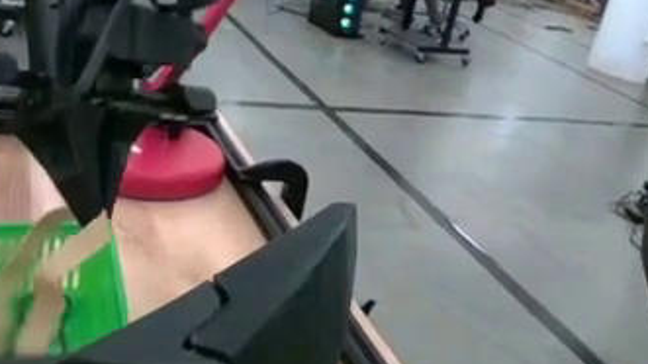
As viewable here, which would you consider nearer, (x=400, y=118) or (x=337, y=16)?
(x=400, y=118)

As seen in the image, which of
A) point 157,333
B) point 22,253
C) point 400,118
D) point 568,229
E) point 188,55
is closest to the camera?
point 157,333

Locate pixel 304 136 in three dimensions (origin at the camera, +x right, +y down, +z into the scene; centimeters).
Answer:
(-8.5, -23.6, 326.5)

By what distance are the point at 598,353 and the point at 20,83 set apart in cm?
210.7

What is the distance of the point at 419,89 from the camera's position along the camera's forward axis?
4.457 meters

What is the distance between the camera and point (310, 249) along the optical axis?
0.288 feet

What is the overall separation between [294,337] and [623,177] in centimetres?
402.7

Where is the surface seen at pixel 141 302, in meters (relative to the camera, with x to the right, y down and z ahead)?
(-0.138, 0.092, 0.543)

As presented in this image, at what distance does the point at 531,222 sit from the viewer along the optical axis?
9.452 feet

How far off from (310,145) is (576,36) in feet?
13.295

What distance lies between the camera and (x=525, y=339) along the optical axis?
2.071 meters

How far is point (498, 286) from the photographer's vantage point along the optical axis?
232.8cm

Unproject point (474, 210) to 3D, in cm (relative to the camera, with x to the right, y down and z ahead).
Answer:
(69.2, 13.1, 287.0)

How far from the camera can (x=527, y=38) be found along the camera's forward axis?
248.95 inches

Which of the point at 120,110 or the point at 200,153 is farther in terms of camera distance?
the point at 200,153

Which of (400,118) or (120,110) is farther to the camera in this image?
(400,118)

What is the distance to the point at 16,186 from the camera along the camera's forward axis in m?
0.660

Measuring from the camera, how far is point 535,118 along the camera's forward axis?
4.449 meters

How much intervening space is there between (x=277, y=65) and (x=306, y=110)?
0.766 meters

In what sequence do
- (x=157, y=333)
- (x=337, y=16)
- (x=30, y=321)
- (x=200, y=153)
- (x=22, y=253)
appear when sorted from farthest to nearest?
(x=337, y=16) > (x=200, y=153) > (x=22, y=253) > (x=30, y=321) > (x=157, y=333)

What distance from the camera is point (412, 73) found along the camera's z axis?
4813 mm

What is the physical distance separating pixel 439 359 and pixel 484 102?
115.34 inches

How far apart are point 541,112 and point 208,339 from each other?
15.964 ft
